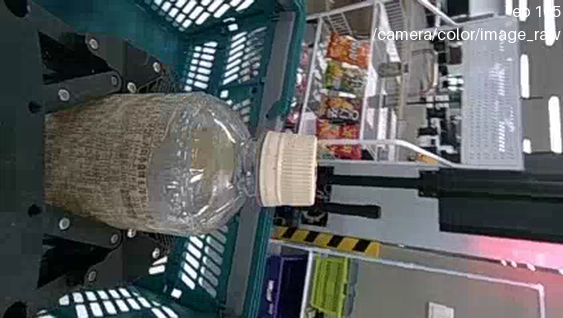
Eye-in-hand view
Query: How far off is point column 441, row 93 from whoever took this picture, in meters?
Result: 7.6 m, roughly.
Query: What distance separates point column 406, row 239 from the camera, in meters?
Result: About 1.8 m.
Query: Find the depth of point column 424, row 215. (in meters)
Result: Maybe 1.8 m.
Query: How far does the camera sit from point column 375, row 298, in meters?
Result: Depth: 1.8 m.
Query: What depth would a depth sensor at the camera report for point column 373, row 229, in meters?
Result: Point column 373, row 229 sits about 2.0 m away.
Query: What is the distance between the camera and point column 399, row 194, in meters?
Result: I'd say 1.9 m.
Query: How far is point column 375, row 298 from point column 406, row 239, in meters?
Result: 0.4 m
